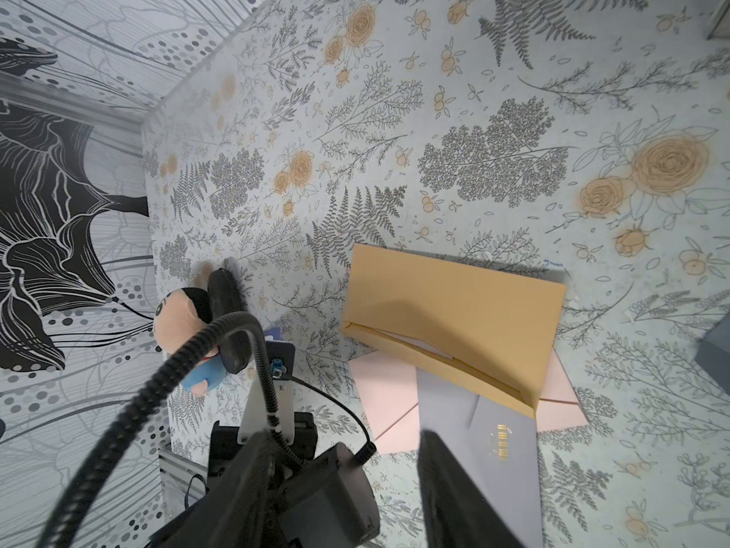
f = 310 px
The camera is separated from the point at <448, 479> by 7.5 centimeters.
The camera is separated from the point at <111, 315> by 63.9 centimeters.
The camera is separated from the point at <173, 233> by 61.7 centimeters.
